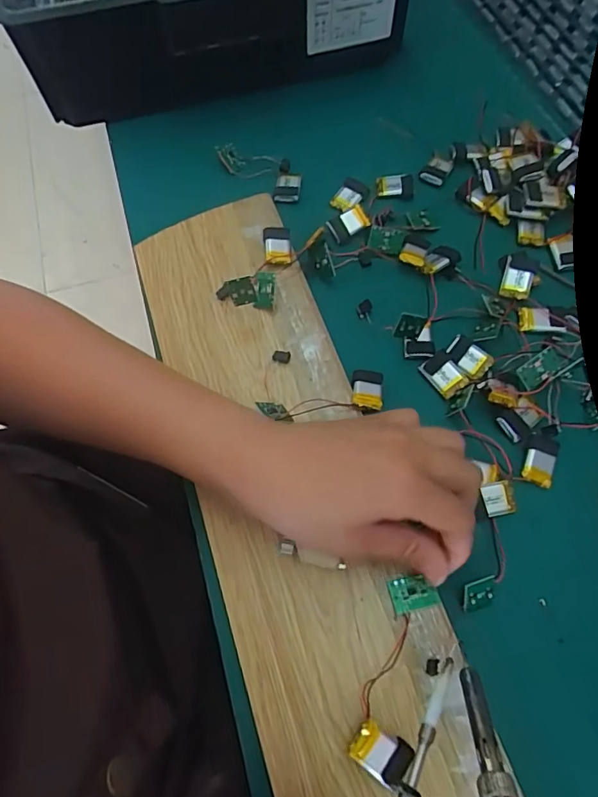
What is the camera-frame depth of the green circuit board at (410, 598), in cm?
29.4
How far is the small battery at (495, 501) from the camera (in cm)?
32.1
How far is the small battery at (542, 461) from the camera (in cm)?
33.0
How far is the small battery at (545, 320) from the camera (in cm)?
37.8
